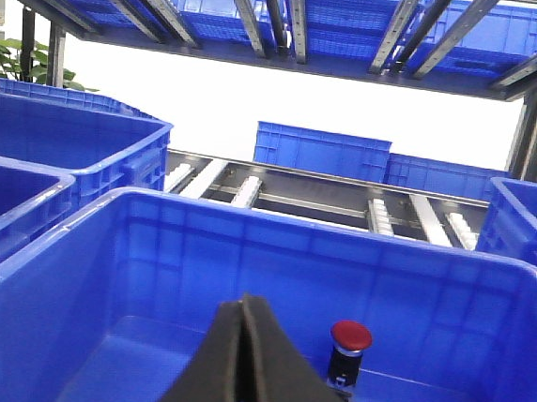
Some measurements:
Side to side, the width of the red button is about 3.6 cm.
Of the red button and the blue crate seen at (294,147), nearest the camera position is the red button.
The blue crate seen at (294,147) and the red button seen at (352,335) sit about 77.8 cm from each other.
